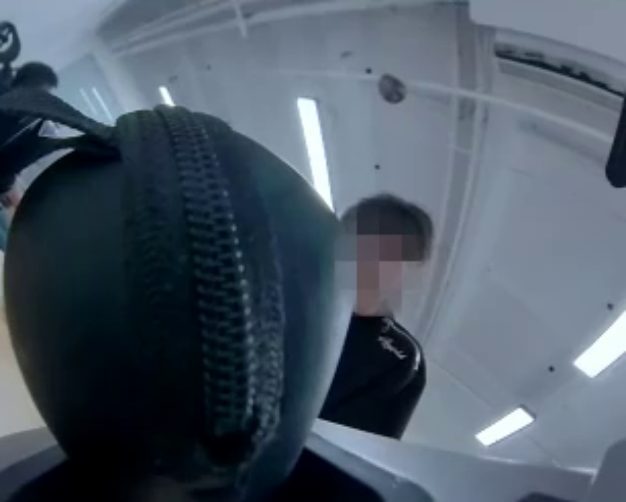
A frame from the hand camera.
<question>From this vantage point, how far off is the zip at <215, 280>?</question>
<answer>0.06m or so.</answer>
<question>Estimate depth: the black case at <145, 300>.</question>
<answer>Looks like 0.05m.</answer>
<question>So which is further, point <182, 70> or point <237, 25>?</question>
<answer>Probably point <182, 70>.</answer>
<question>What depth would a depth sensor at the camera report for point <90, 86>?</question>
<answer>That's 3.50m.</answer>
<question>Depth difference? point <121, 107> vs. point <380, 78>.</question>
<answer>Depth difference is 2.09m.</answer>
